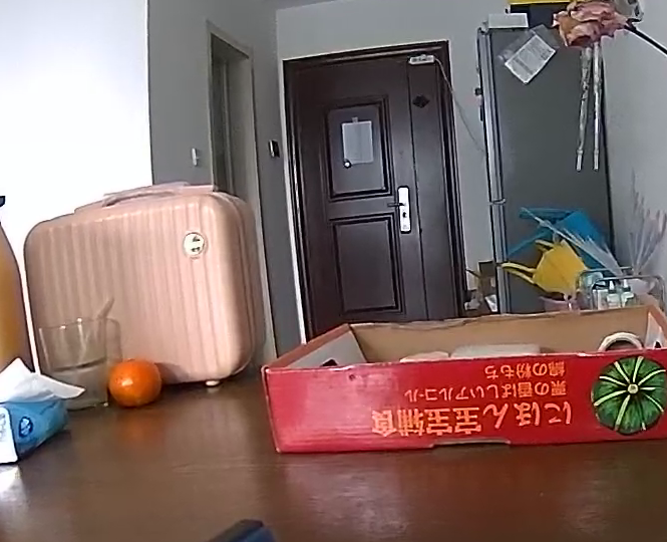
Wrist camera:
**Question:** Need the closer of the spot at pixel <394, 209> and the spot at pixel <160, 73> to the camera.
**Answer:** spot at pixel <160, 73>

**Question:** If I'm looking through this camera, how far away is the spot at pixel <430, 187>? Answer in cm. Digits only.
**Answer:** 521

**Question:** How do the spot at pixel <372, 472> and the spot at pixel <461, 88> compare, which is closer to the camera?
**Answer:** spot at pixel <372, 472>

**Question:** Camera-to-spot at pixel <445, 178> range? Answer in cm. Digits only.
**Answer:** 518

